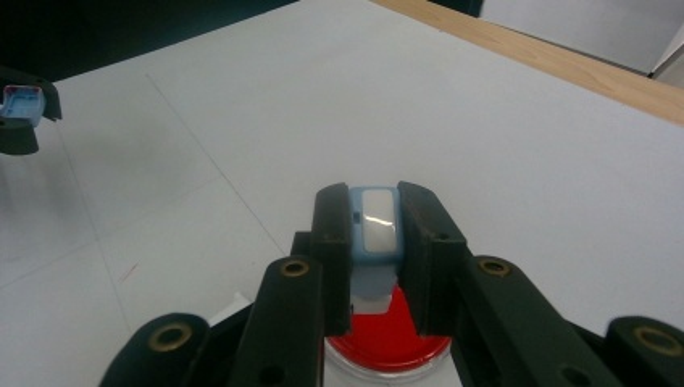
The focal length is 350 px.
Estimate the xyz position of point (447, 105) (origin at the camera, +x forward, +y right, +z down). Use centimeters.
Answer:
(30.2, 9.3, -7.7)

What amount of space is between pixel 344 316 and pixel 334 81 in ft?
0.959

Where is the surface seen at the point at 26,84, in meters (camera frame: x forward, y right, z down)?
(0.196, -0.177, -0.062)

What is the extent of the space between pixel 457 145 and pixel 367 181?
3.07 inches

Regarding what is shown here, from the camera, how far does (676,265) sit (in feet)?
0.626

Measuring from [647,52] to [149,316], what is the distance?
68.09 inches

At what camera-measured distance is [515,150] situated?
259 mm

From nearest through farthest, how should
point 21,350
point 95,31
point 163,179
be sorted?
point 21,350
point 163,179
point 95,31

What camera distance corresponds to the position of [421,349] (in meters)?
0.159

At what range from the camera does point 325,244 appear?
0.077 metres

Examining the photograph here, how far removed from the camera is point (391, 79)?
1.100 feet

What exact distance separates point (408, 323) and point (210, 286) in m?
0.114

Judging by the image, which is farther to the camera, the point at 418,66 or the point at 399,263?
the point at 418,66

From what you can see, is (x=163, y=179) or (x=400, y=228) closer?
(x=400, y=228)

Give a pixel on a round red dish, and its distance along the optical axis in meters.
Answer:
(387, 339), 0.164 meters

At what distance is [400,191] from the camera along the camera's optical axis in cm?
9.7

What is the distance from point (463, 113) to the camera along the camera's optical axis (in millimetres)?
293

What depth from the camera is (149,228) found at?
0.234 meters
